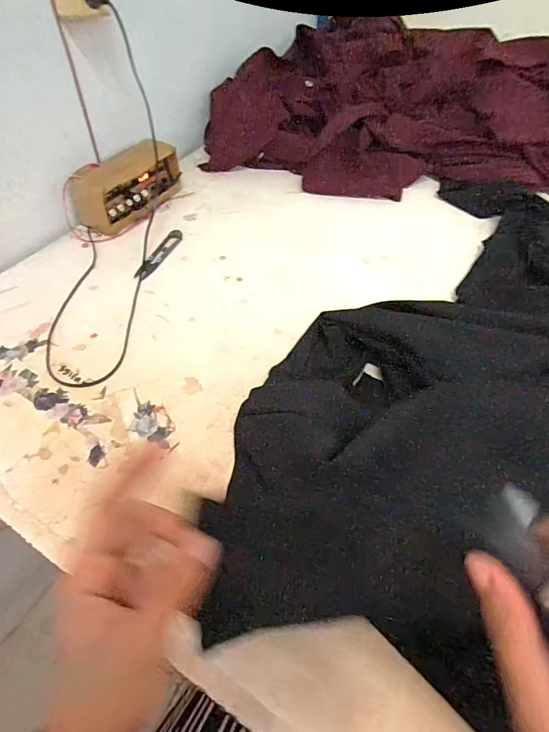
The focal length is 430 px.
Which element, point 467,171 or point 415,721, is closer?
point 415,721

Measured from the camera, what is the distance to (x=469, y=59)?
0.83m

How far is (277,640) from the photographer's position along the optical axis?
0.33 metres

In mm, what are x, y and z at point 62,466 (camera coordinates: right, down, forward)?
(-207, 97, 417)

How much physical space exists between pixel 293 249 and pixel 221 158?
27.8cm

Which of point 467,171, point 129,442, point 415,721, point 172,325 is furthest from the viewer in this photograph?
point 467,171

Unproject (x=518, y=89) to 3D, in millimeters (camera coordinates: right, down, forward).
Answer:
(425, -485, 746)

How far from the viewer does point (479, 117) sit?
2.454ft

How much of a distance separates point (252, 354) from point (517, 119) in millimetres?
630

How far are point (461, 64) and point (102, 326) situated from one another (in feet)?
2.76

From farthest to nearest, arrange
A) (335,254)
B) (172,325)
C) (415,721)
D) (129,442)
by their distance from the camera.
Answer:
(335,254)
(172,325)
(129,442)
(415,721)

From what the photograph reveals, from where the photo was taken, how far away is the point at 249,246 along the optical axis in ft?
2.14

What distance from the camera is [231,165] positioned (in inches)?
30.85

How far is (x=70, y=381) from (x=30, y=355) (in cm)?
7.2

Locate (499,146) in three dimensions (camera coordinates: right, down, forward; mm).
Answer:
(379, -372, 725)

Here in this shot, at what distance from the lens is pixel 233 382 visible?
48.4 centimetres

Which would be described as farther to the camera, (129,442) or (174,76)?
(174,76)

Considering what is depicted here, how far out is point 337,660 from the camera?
1.062ft

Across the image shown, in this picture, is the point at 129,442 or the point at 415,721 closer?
the point at 415,721

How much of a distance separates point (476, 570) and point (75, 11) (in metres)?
0.74

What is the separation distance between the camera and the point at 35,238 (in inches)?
26.44

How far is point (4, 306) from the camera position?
0.54 m

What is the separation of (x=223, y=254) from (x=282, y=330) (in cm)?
17.6
